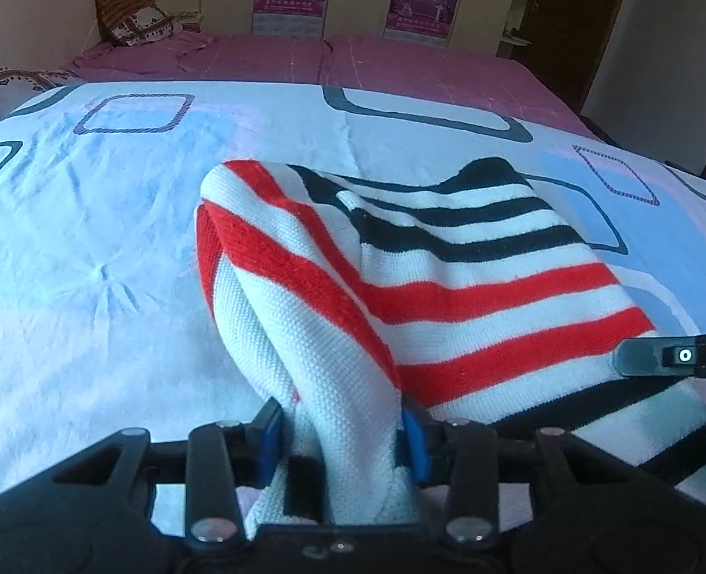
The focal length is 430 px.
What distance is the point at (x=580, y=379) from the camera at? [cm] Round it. around 18 centimetres
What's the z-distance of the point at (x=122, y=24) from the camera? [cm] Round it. around 120 centimetres
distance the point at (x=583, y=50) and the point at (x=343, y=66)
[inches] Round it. around 98 inches
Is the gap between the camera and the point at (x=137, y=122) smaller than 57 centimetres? yes
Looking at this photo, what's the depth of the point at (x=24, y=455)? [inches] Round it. around 5 inches
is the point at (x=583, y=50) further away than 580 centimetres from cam no
